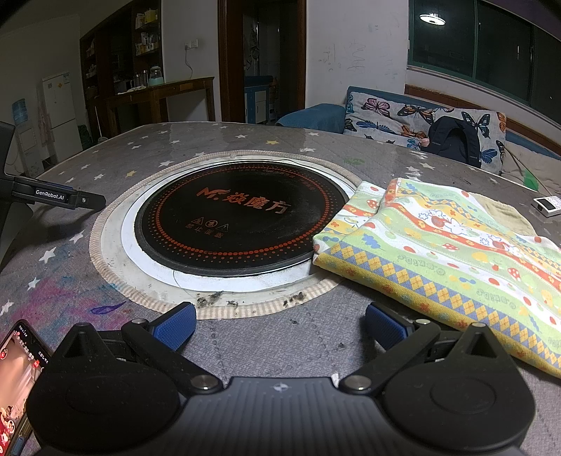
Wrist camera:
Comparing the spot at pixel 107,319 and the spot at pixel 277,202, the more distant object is the spot at pixel 277,202.
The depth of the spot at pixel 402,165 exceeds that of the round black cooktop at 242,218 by 116 mm.
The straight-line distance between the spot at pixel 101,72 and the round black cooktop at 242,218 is 4197 mm.
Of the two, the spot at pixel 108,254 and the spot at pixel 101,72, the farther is the spot at pixel 101,72.
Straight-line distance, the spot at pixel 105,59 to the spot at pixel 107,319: 4346 mm.
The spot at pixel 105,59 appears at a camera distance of 2428 mm.
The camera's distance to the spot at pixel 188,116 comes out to 2250 mm.
